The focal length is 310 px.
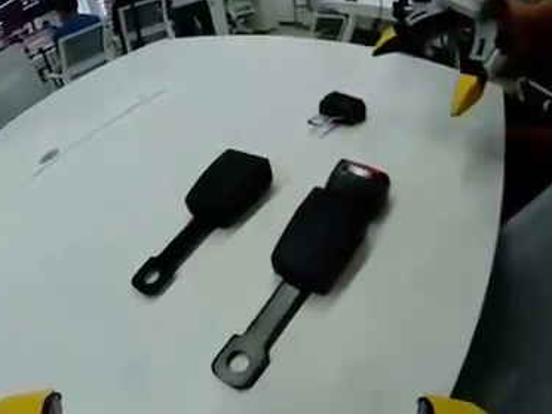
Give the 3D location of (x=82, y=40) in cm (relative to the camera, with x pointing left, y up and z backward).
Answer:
(118.4, 113.1, -155.1)

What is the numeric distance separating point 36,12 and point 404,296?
475.2cm

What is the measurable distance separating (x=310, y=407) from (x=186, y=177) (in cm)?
25.1

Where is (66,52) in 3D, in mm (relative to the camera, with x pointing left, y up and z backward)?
(1269, 1042, -1503)

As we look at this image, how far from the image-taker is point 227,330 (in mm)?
196

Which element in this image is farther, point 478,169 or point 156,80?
point 156,80

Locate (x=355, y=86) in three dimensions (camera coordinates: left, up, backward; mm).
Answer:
(-132, 197, -479)

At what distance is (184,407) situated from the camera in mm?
157

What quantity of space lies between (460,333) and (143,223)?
11.10 inches

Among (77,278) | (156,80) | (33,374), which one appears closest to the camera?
(33,374)

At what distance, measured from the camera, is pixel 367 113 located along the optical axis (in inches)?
15.97

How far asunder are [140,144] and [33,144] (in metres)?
0.290

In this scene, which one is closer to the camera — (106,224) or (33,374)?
(33,374)

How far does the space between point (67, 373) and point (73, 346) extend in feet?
0.074

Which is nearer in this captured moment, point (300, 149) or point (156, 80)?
point (300, 149)

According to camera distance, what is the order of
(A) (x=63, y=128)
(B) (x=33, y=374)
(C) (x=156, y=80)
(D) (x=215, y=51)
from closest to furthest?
(B) (x=33, y=374), (A) (x=63, y=128), (C) (x=156, y=80), (D) (x=215, y=51)

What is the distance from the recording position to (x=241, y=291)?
218mm

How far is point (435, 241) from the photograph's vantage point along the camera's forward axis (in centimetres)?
24.2

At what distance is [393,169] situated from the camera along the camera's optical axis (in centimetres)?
31.3

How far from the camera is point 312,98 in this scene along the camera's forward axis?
44.5 cm

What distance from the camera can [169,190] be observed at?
30.9 cm

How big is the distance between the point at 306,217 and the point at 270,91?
31.3 centimetres

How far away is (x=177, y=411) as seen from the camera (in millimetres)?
154
